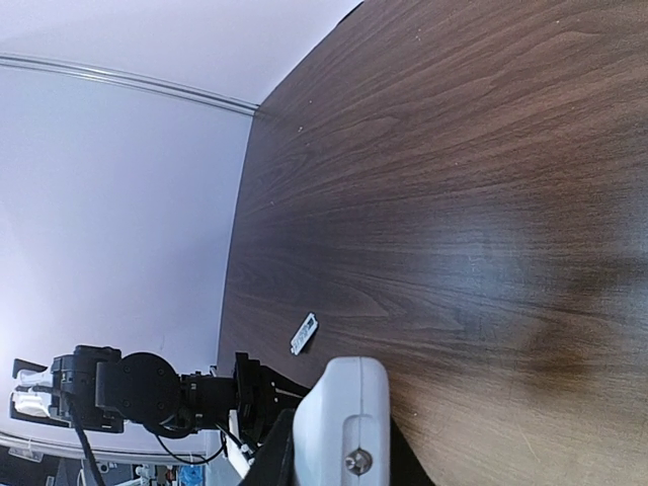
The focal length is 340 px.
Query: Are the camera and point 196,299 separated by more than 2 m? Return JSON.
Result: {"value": false}
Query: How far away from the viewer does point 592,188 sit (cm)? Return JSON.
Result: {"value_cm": 15.3}
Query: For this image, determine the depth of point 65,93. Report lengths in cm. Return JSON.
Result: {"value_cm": 66.4}
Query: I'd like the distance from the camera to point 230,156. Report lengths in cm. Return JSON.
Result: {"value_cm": 89.1}
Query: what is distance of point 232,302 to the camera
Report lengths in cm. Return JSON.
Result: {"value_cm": 74.1}
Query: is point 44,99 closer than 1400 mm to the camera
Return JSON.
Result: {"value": true}
